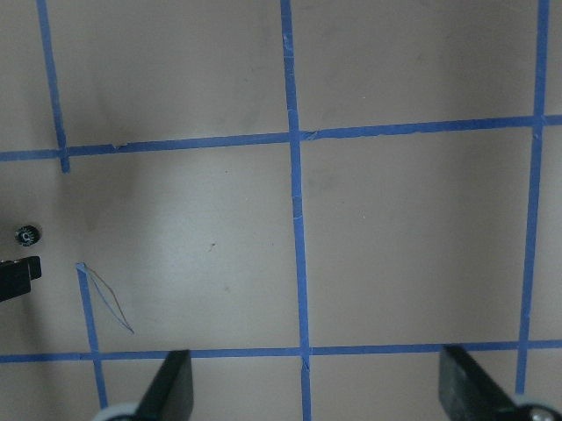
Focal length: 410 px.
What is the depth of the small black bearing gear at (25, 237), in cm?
42.9
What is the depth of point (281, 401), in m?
0.477
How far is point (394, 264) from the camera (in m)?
0.436
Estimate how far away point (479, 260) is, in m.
0.429
